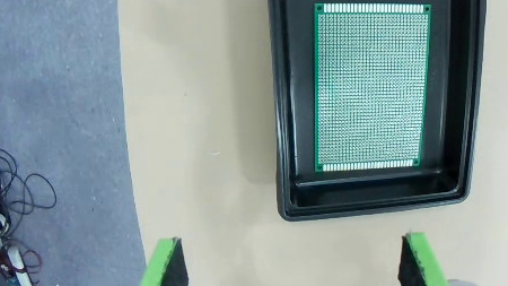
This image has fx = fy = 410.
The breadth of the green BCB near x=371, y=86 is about 0.080 meters.
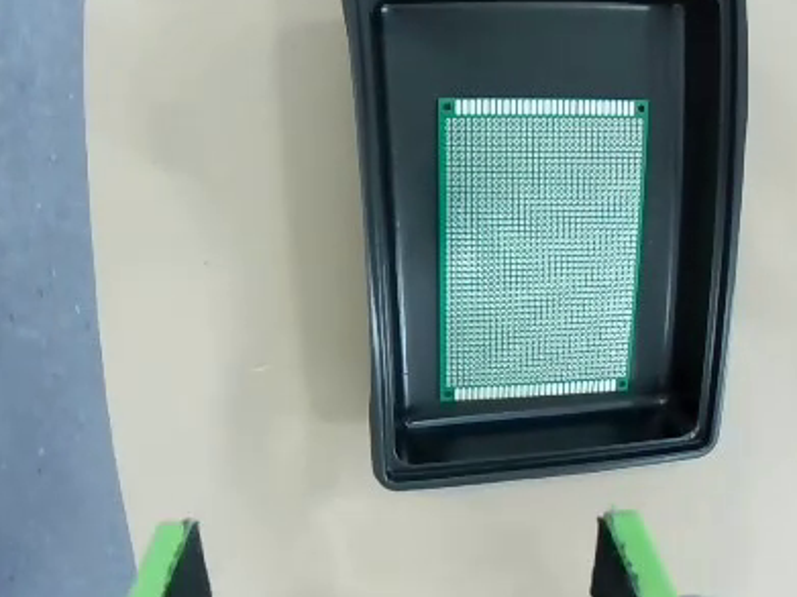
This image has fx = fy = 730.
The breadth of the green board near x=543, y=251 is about 0.079 meters.
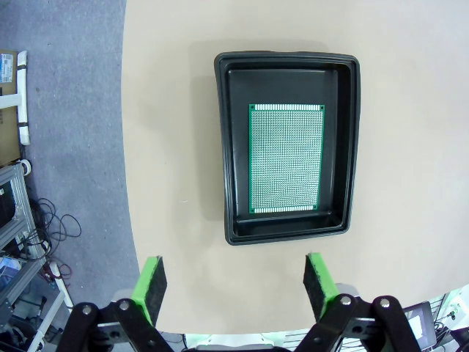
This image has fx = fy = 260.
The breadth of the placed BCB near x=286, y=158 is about 0.080 meters.
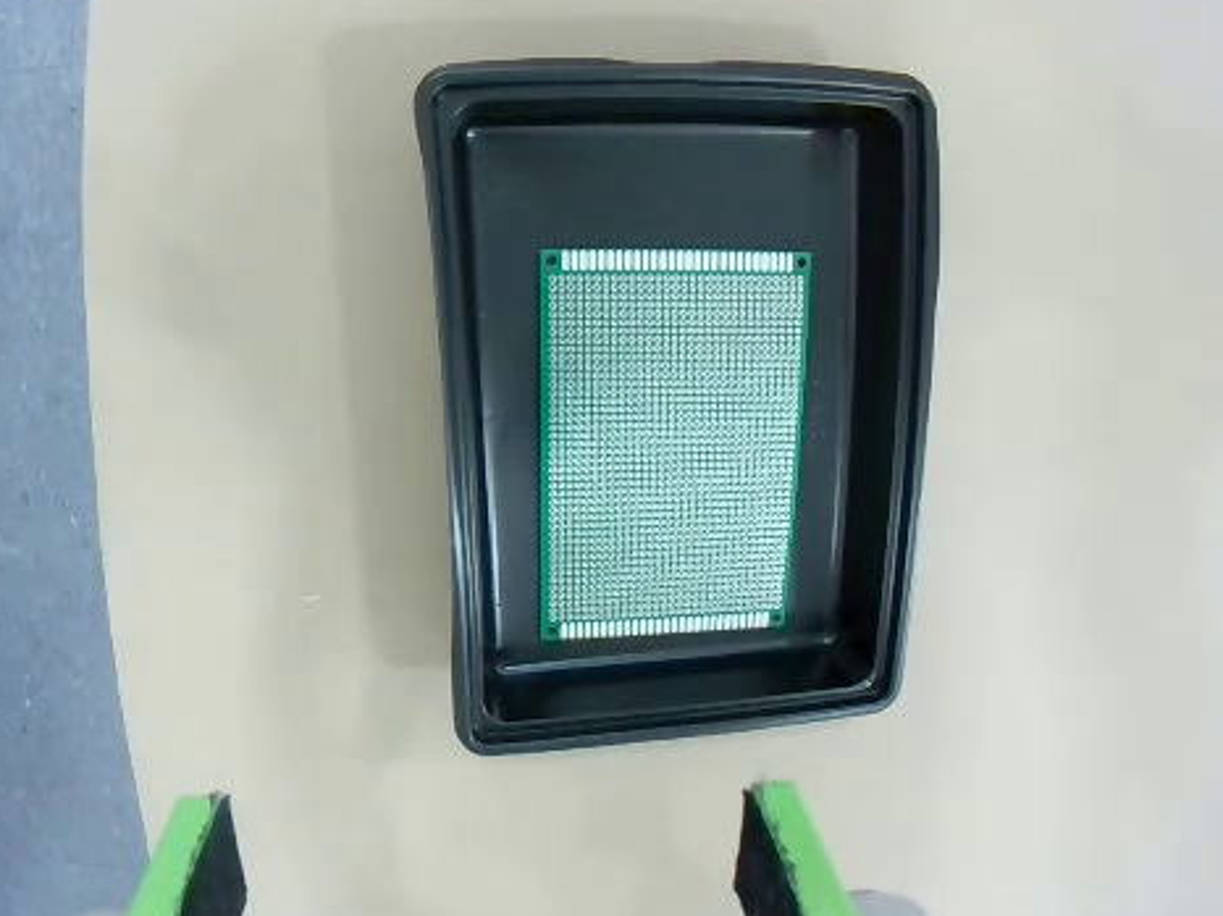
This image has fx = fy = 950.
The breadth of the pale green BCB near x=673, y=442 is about 0.080 meters.
